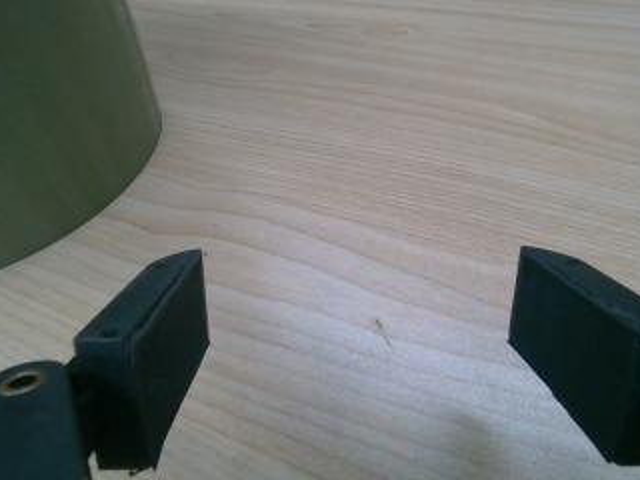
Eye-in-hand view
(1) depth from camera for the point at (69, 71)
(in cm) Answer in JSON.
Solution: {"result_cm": 14.8}
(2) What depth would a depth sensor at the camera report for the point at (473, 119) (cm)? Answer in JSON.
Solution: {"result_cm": 20.2}
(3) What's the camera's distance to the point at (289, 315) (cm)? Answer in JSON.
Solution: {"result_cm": 14.2}
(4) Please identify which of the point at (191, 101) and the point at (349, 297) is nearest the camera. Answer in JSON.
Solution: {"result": "point at (349, 297)"}
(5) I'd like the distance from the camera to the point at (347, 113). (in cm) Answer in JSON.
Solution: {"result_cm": 21.4}
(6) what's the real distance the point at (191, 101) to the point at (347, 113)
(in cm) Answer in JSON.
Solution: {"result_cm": 8.7}
